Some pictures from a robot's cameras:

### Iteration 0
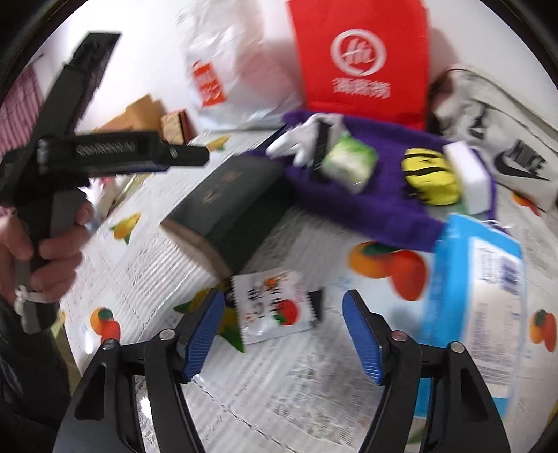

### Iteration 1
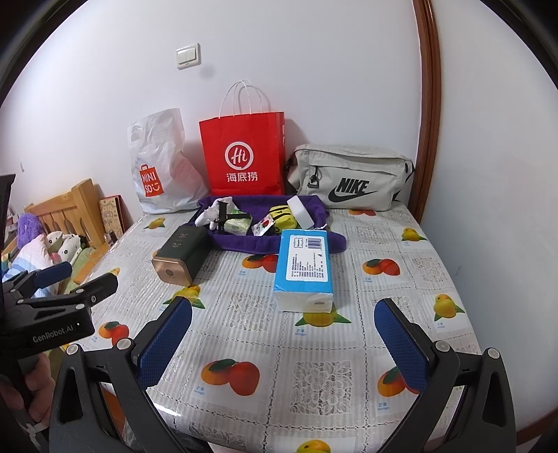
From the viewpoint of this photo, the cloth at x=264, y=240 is 18 in away.
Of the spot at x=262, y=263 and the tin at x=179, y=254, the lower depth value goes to the tin at x=179, y=254.
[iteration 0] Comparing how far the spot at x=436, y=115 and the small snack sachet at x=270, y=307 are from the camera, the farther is the spot at x=436, y=115.
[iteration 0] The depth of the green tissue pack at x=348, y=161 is 9 in.
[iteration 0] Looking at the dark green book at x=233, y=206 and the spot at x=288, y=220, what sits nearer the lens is the dark green book at x=233, y=206.
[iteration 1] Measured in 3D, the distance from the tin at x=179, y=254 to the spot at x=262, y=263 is 7 in.
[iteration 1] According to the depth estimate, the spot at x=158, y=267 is 15 in from the camera.
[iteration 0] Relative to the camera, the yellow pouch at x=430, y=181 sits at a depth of 8 in.
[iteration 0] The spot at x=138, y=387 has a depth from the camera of 6 in.
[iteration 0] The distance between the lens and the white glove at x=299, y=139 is 10 in.
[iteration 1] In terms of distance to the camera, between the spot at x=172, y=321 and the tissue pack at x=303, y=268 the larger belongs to the tissue pack at x=303, y=268.
